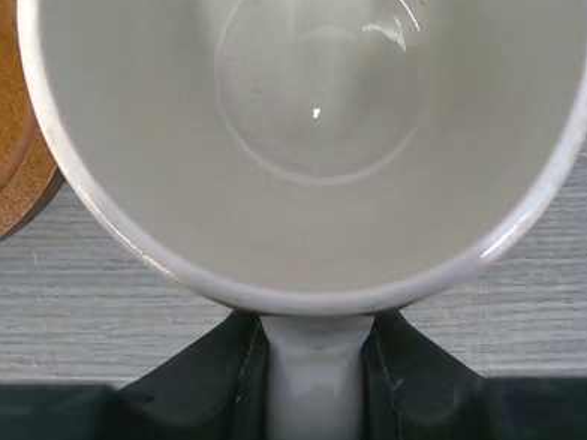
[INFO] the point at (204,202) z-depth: 4 in.
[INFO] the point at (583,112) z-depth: 3 in.
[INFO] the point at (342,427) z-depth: 4 in.
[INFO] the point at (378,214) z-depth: 4 in.
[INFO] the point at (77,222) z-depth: 7 in.
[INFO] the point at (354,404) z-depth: 4 in.
